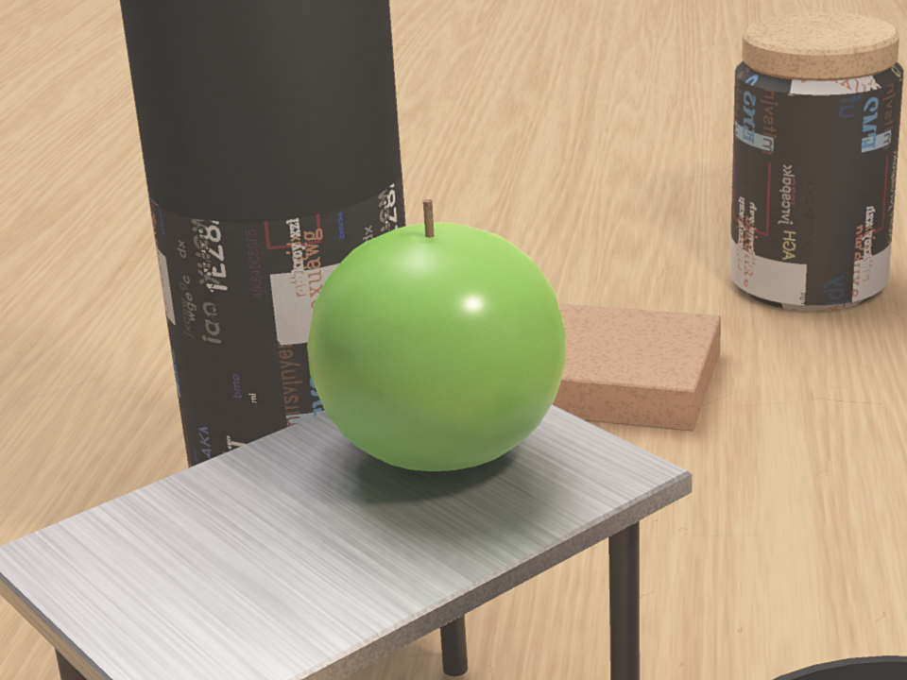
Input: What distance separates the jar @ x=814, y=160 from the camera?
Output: 29.2 inches
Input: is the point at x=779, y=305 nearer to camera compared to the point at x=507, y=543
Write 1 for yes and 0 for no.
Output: 0
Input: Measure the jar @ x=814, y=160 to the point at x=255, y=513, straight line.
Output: 16.1 inches
